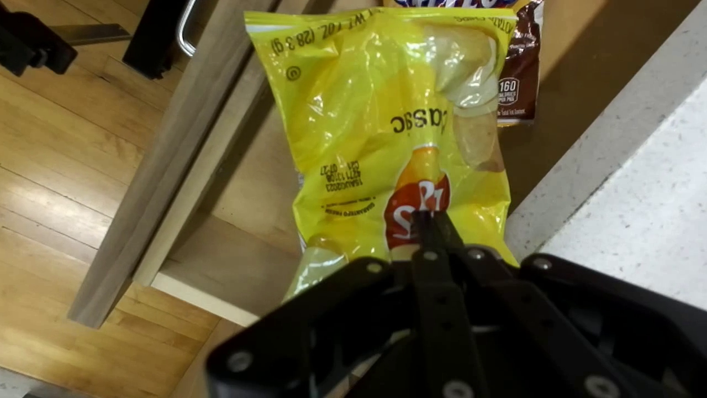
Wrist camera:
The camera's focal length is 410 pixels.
[INFO] the yellow chip bag located at column 354, row 126 z-depth (millimetres): 163
[INFO] the surface at column 673, row 23 z-depth (millimetres): 282
[INFO] the surface at column 329, row 194 z-depth (millimetres): 173
[INFO] the surface at column 502, row 25 z-depth (millimetres): 162
[INFO] the surface at column 614, row 156 z-depth (millimetres): 182
